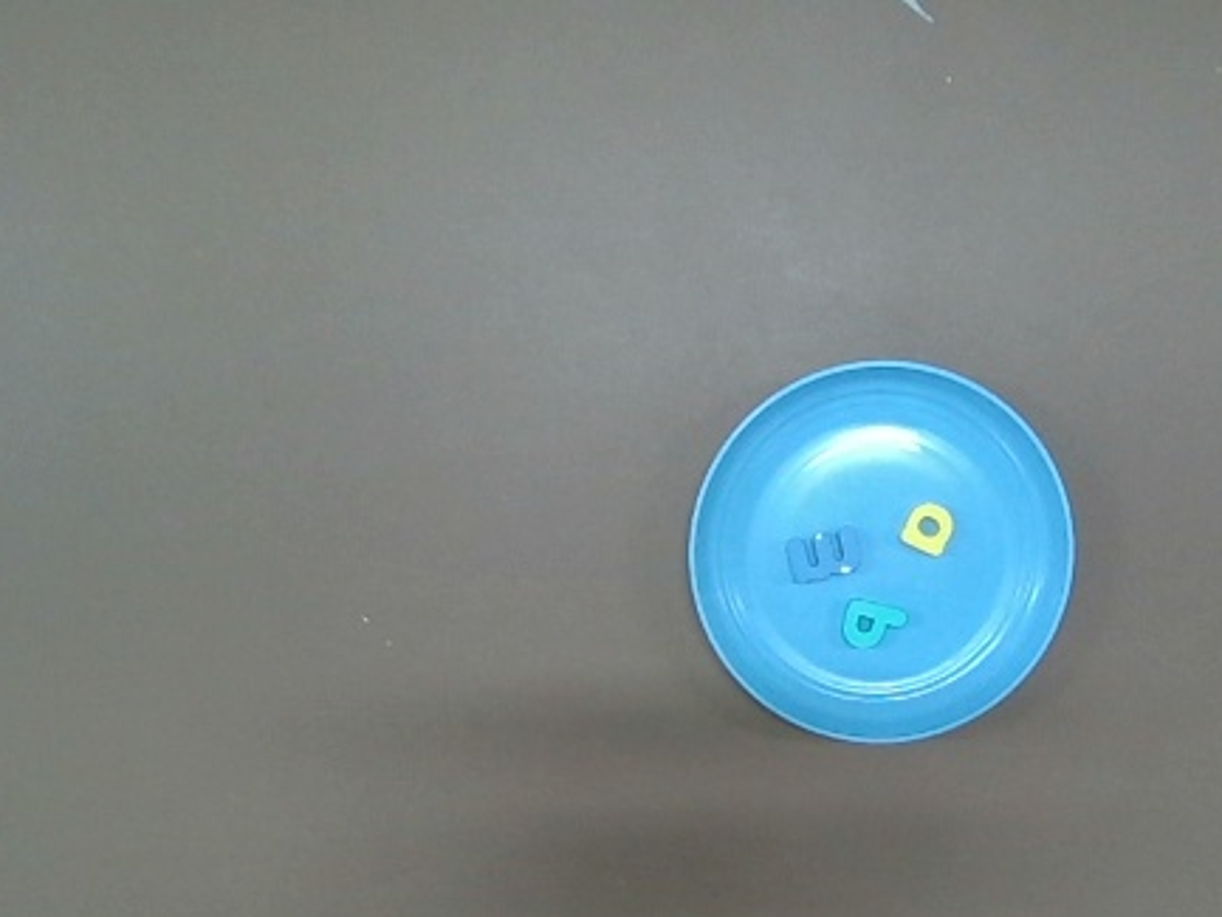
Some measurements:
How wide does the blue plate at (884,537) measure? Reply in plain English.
The blue plate at (884,537) is approximately 19.8 cm in width.
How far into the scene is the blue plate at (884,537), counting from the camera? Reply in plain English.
The image puts the blue plate at (884,537) at a depth of 58.1 cm.
